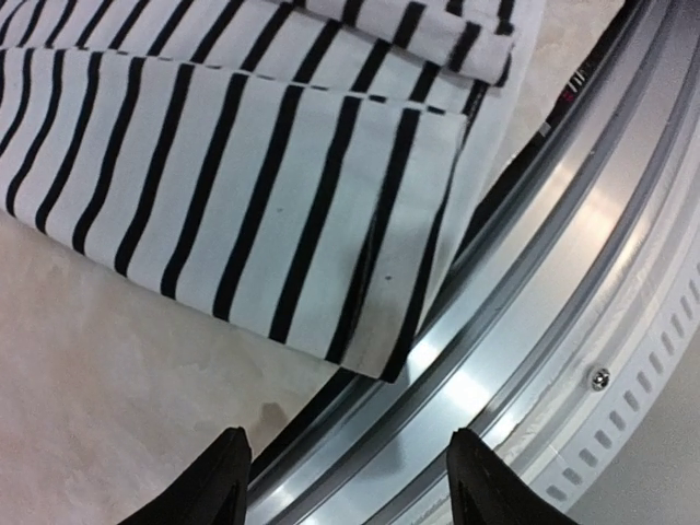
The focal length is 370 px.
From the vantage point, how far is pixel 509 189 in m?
0.12

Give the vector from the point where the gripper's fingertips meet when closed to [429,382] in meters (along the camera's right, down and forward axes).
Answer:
(0.028, -0.009, 0.028)

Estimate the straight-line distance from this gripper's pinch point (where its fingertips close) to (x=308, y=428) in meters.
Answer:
0.03

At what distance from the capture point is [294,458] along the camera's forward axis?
12.0 cm

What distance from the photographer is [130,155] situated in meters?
0.11

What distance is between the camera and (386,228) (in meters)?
0.11

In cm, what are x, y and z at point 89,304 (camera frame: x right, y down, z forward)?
(-9.2, 1.7, 11.0)

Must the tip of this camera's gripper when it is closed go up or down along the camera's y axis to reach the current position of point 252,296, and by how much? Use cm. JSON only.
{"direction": "up", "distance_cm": 4.0}

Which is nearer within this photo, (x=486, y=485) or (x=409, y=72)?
(x=486, y=485)

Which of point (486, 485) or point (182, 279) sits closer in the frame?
point (486, 485)

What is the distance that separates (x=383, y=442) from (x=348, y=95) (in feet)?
0.39

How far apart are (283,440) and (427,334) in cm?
6.3

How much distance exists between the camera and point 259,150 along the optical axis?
0.367 feet

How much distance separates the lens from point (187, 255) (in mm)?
111

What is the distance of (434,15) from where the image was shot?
0.10 m

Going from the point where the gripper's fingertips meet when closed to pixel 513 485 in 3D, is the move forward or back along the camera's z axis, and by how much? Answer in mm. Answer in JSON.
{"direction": "back", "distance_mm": 31}

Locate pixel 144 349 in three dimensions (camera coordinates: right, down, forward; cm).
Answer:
(-7.0, 3.2, 11.3)

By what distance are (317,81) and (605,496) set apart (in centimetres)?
23.0

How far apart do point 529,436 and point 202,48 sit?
0.622 ft

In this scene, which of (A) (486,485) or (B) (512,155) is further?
(B) (512,155)

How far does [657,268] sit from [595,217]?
4.7 centimetres

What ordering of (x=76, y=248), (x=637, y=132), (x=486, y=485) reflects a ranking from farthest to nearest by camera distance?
(x=637, y=132) → (x=76, y=248) → (x=486, y=485)

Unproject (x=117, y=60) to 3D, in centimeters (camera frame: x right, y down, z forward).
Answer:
(-8.0, -6.8, 10.0)

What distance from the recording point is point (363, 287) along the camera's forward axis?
0.11 meters

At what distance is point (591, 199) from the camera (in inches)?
4.86

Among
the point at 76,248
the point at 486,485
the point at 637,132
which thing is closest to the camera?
the point at 486,485

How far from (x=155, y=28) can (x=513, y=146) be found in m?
0.14
